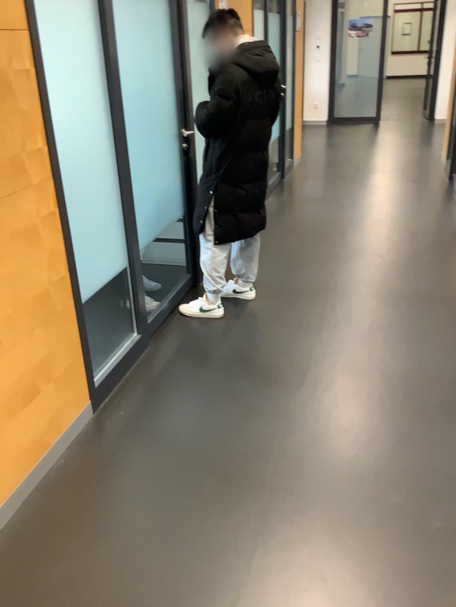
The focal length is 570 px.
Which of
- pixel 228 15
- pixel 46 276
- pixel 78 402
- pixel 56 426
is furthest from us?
pixel 228 15

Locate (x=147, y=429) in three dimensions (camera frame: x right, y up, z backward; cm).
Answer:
(-34, -54, -244)

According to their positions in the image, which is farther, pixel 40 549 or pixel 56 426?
pixel 56 426

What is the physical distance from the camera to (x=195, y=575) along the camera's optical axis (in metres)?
1.75

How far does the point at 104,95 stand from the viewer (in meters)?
2.55

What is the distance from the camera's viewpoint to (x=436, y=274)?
12.6 ft

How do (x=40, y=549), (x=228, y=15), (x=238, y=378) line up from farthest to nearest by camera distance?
(x=228, y=15) → (x=238, y=378) → (x=40, y=549)

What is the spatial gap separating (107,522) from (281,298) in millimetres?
1985

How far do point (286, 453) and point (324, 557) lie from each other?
51 cm

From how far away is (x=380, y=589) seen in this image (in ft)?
5.58

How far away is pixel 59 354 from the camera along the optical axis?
7.46ft

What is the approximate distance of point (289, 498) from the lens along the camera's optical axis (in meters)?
2.04

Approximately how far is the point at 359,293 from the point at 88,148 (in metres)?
1.96

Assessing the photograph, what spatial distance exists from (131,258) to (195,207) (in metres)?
0.75

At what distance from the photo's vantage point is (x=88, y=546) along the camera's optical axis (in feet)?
6.13

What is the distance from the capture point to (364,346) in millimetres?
3012

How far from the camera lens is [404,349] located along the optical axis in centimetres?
297

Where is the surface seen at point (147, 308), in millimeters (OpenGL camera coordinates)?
(-478, -33, -3373)

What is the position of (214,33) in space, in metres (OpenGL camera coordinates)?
(-0.07, 1.47, -3.07)

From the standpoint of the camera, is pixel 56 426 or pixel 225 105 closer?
pixel 56 426

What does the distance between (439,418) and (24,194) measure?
1.88 m

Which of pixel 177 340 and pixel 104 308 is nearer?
pixel 177 340

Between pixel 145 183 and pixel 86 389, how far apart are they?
5.59 ft
